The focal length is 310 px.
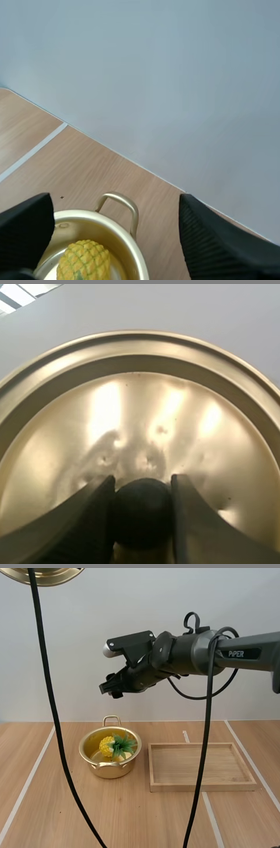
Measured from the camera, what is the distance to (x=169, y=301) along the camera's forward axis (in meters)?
0.325

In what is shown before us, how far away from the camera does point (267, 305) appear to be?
305 mm

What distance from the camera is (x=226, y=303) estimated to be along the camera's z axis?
31.3 centimetres

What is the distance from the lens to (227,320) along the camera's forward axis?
1.013 feet

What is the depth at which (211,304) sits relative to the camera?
1.037ft
